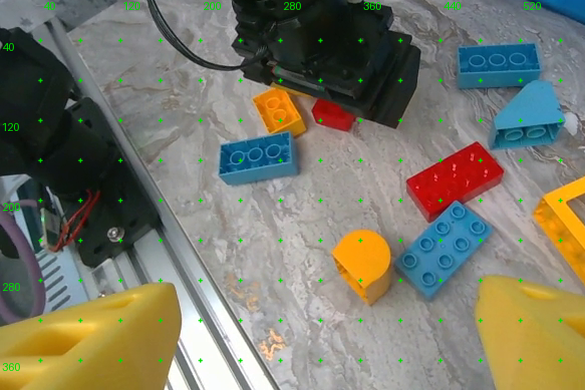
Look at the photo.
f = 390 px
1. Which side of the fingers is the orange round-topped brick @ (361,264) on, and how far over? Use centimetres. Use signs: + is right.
+2.3
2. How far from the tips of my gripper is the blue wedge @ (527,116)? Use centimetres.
24.8
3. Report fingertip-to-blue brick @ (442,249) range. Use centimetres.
18.8
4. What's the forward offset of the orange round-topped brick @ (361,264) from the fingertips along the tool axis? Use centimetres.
11.6
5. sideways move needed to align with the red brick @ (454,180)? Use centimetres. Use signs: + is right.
+9.5
